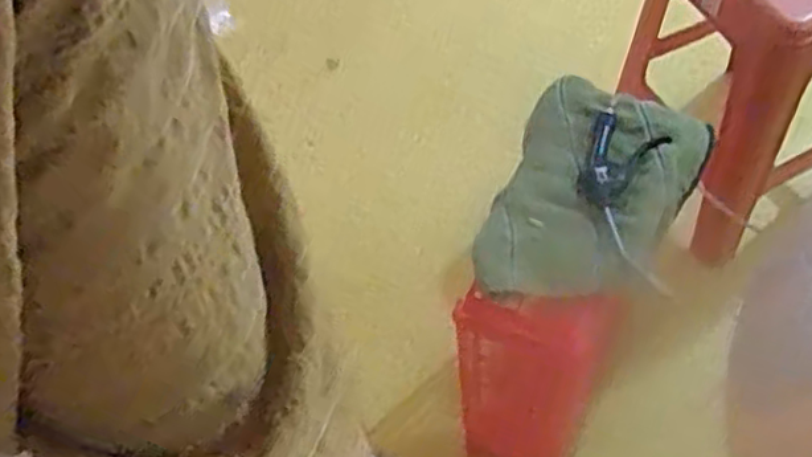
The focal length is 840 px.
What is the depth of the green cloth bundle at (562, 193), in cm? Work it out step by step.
Edge pixels: (628, 94), (539, 296)
Actual span: about 24.3 cm
Span in the image = sqrt((628 - 539)^2 + (296 - 94)^2) = 221 px
Distance from the camera = focal length * actual span / span in the image = 840 * 24.3 / 221 = 92.4 cm
